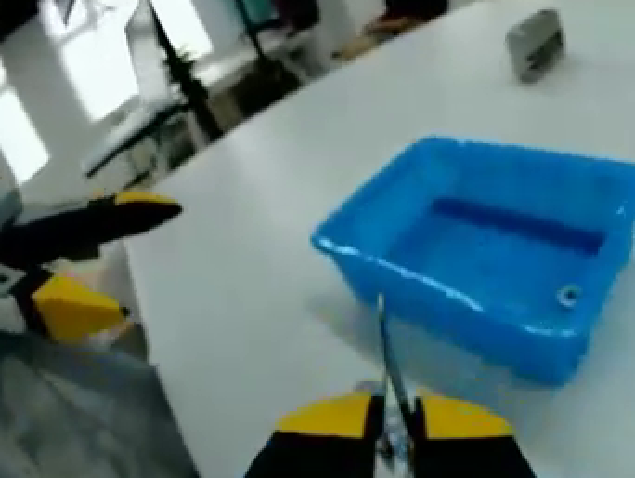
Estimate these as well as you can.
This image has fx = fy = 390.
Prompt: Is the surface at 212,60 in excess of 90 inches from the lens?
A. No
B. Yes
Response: B.

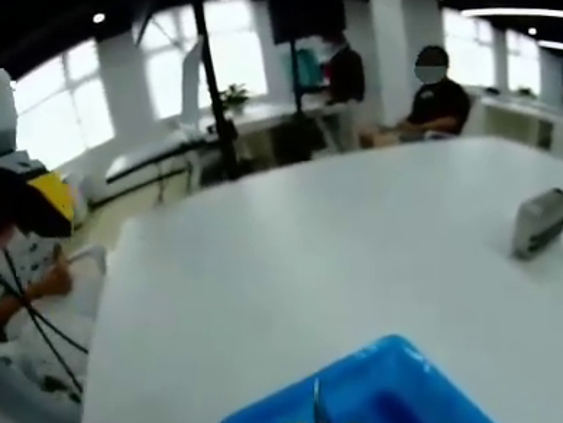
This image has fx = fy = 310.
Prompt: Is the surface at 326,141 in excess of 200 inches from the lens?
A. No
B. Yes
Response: A.

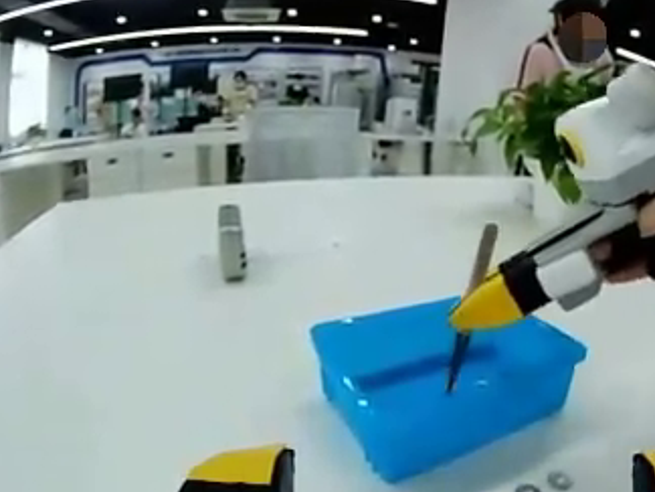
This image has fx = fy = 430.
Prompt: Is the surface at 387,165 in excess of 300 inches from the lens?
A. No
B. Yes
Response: A.

